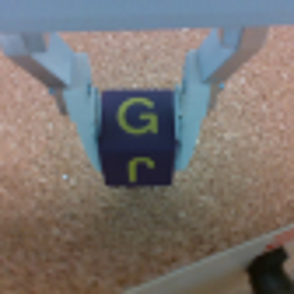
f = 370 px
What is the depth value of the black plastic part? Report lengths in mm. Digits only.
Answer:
269
